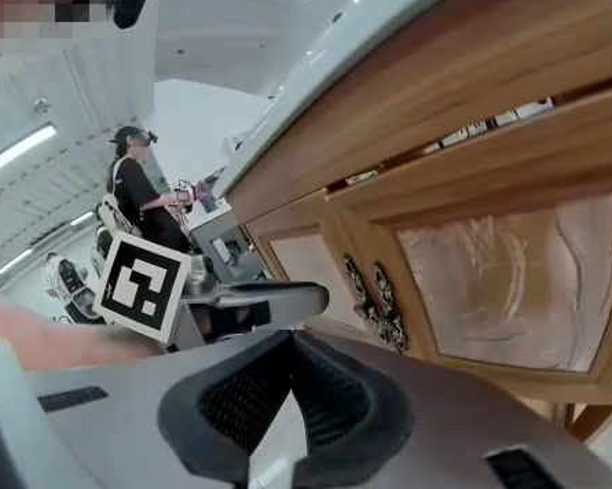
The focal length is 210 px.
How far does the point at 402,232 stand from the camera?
17.9 centimetres

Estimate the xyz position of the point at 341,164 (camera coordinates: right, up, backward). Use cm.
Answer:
(3.4, 7.4, -18.3)

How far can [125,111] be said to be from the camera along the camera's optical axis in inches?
78.58

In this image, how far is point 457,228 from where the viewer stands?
140mm

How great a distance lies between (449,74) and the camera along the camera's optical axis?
87 mm

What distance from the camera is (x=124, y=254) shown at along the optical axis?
0.120m

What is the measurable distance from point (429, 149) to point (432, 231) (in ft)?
0.216

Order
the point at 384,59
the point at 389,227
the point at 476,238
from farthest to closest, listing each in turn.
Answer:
the point at 389,227 → the point at 476,238 → the point at 384,59

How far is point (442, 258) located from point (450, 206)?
0.050m

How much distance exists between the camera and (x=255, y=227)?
1.330ft

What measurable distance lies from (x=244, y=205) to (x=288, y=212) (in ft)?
0.446

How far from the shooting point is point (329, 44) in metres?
0.105

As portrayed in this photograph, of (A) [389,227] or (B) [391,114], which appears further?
(A) [389,227]

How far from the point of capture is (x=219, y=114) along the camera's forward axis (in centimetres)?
341.8

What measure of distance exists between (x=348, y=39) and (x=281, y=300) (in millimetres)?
199

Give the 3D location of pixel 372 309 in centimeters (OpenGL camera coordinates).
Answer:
(8.4, -8.3, -25.6)

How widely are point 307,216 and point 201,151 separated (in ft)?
12.183

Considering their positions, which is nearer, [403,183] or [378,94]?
[378,94]

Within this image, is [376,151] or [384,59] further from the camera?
[376,151]

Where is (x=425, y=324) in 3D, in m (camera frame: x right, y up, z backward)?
(0.136, -0.093, -0.215)

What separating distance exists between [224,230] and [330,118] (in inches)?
35.20

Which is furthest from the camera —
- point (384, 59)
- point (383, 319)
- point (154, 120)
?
point (154, 120)

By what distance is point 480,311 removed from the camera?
0.156 meters
